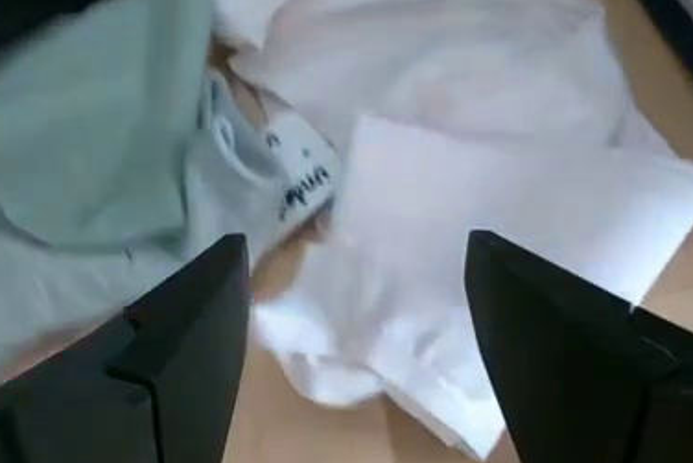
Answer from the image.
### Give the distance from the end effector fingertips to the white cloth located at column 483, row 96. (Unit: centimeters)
11.2

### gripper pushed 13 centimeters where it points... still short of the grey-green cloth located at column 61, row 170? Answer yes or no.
no

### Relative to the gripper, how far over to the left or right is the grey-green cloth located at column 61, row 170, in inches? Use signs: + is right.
-3.5

